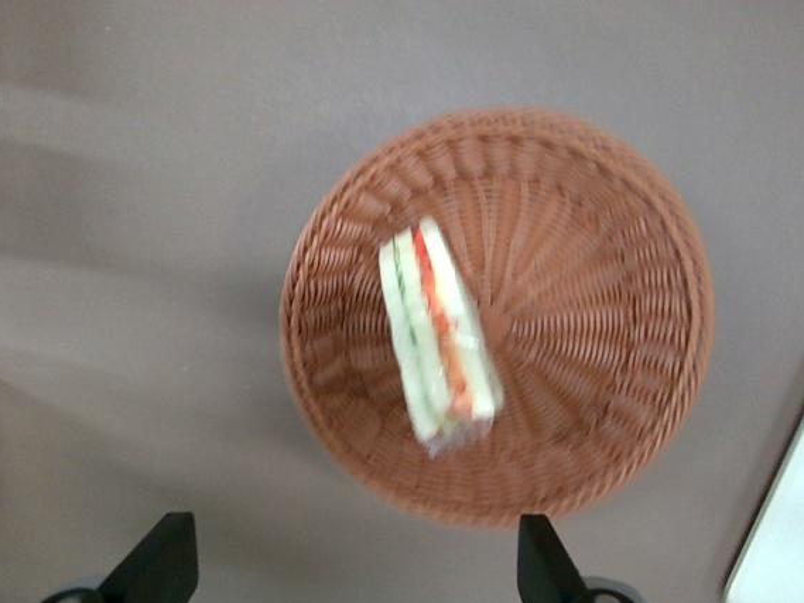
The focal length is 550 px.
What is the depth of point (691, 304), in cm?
36.2
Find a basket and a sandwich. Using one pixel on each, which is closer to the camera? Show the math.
Basket: at (611, 283), depth ≈ 40.1 cm
Sandwich: at (437, 339), depth ≈ 33.3 cm
Depths: 33.3 < 40.1
Closer: sandwich
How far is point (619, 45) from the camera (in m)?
0.38
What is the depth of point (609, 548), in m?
0.47
